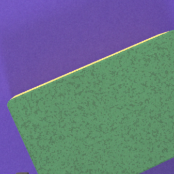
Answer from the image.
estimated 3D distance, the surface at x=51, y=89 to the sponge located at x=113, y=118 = 4.1 cm.
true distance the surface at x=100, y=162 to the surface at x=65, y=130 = 3.0 cm.
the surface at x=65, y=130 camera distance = 24.8 cm.
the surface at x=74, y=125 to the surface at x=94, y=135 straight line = 1.4 cm.
